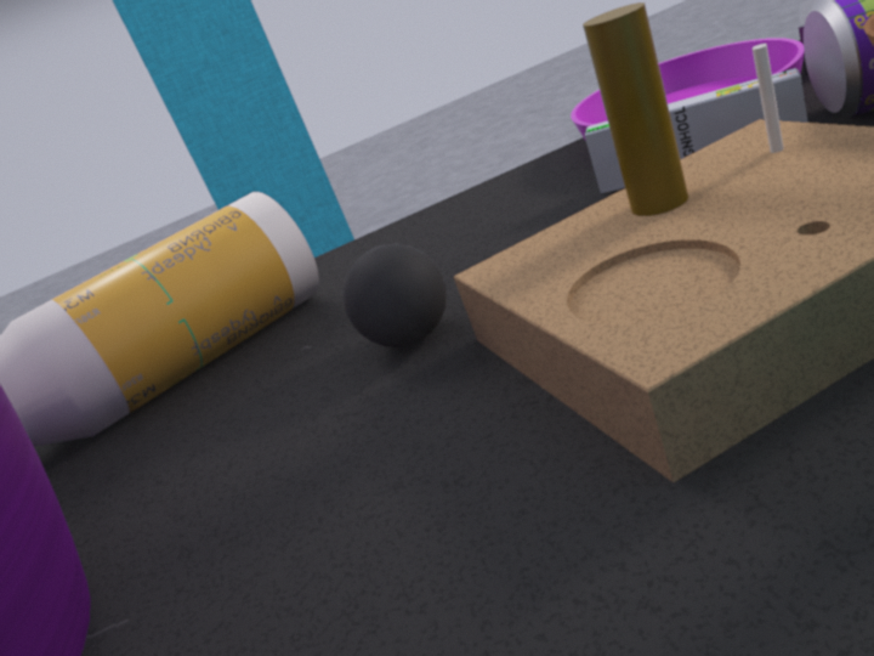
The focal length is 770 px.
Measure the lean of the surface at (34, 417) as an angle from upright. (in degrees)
8

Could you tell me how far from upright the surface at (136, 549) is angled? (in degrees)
90

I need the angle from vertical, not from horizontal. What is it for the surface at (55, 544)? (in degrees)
11

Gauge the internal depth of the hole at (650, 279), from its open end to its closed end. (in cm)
0.3

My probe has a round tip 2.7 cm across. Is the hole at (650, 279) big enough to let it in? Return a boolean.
True

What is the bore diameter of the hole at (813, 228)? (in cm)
0.8

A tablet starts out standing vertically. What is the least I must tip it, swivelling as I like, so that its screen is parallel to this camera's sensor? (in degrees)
25

